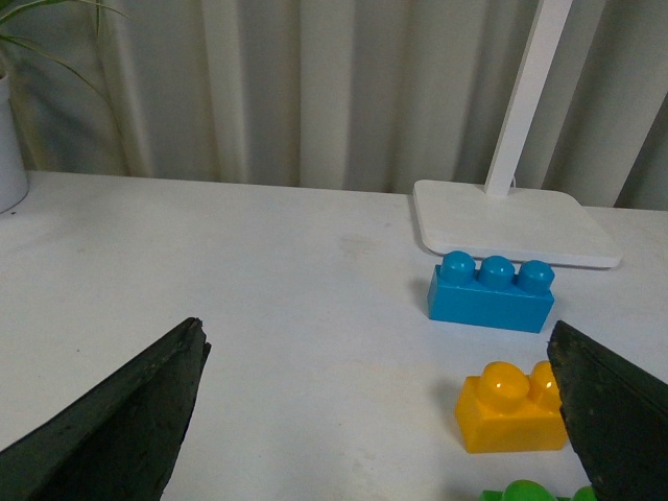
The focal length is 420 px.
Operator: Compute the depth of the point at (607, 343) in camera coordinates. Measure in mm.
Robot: Close to 353 millimeters.
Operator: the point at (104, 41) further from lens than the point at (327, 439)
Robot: yes
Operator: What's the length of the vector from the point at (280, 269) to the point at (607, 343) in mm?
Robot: I get 301 millimeters.
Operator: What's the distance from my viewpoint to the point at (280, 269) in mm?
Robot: Its depth is about 417 millimeters.
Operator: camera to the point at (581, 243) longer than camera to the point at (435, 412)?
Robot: yes
